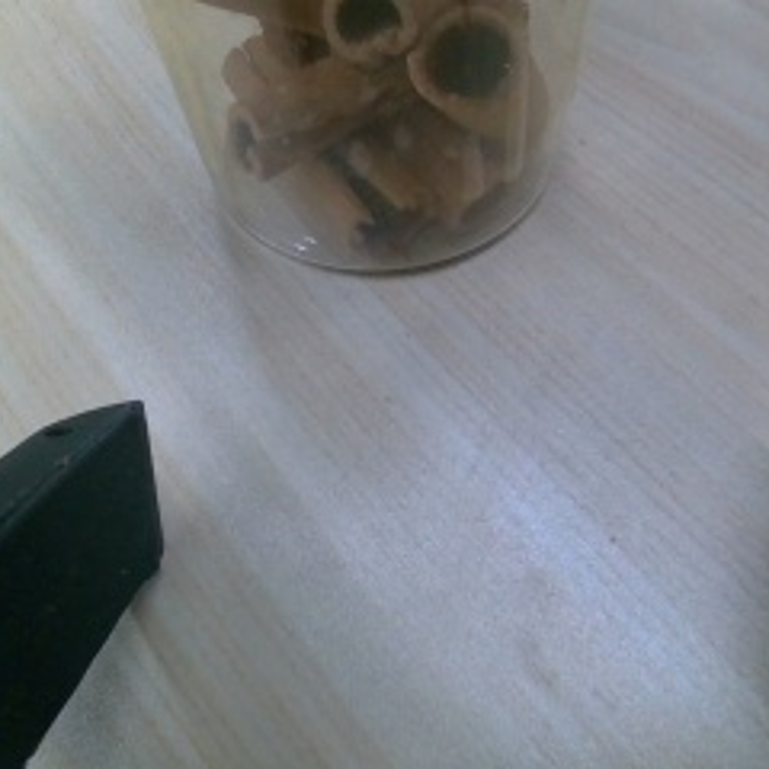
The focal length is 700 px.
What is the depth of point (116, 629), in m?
0.09
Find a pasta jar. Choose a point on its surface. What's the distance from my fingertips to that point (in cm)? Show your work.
Where the fingertips would meet: at (486, 424), depth: about 11.2 cm
Pasta jar: at (373, 107), depth: about 9.4 cm
Forward = object depth - fingertip depth = 9.4 - 11.2 = -1.8 cm
Right of the fingertips: about -1.7 cm
Down from the fingertips: about -4.4 cm
Total distance = sqrt(forward^2 + right^2 + down^2) = sqrt((-1.8)^2 + (-1.7)^2 + (-4.4)^2) = 5.0 cm
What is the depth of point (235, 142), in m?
0.10
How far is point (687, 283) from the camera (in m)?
0.12
